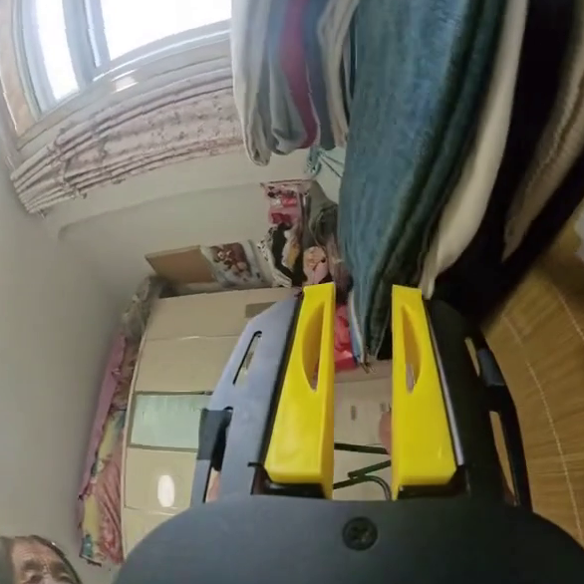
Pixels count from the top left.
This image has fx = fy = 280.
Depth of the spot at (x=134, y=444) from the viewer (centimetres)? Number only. 211.0
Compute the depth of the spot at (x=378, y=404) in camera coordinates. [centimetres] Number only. 204.1
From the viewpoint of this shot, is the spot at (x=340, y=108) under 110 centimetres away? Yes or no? yes
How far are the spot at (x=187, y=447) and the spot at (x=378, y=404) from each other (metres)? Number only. 1.627
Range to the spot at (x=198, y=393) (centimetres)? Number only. 230.1
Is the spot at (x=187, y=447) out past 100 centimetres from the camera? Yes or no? yes
